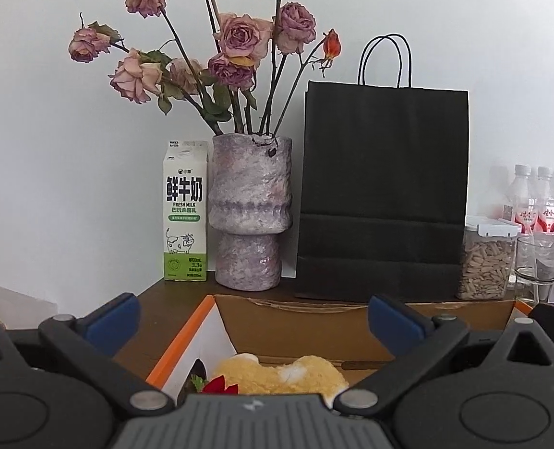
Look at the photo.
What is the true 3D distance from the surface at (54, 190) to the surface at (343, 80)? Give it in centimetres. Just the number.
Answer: 65.5
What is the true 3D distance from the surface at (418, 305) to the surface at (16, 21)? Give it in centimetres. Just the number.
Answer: 107.5
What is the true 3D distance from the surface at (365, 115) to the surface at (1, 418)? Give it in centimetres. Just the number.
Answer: 53.3
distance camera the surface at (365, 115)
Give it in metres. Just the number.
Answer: 0.505
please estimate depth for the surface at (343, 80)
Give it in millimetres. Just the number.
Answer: 584
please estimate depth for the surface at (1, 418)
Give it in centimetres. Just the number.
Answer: 4.3
